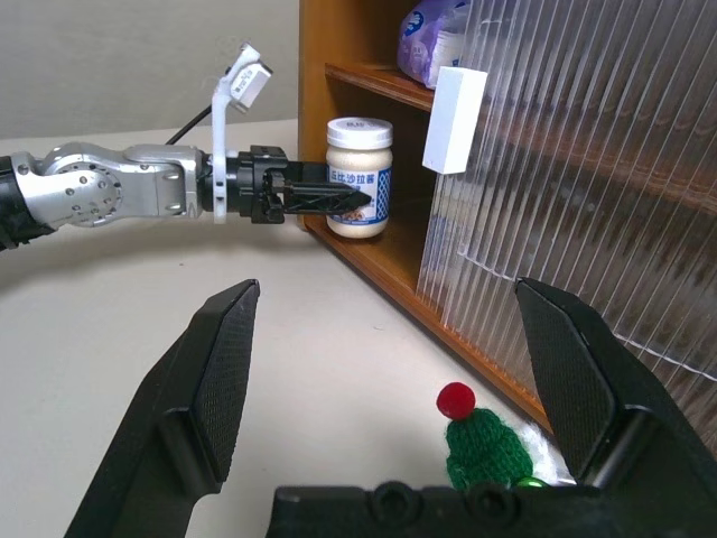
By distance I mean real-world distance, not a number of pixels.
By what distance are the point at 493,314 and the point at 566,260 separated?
2.41 inches

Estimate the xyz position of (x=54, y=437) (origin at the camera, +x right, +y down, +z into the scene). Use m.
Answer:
(-0.163, 0.093, 0.238)

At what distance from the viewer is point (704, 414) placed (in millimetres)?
191

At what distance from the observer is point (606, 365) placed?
0.073 m

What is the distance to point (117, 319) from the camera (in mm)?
320

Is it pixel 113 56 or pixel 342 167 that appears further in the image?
pixel 113 56

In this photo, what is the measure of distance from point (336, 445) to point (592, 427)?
0.648 ft

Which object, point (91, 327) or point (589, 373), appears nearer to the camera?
point (589, 373)

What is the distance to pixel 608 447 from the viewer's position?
2.74 inches

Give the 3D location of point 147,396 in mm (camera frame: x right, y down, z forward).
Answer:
(-33, 20, 70)

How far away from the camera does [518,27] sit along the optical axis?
204 millimetres

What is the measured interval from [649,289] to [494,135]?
0.105 m

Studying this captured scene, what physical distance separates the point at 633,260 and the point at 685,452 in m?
0.161

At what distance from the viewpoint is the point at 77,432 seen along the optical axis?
9.54 inches

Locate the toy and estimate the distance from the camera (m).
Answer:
(483, 447), 0.157 m

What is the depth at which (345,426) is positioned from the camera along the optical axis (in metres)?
0.260

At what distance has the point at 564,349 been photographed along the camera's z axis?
0.274 ft
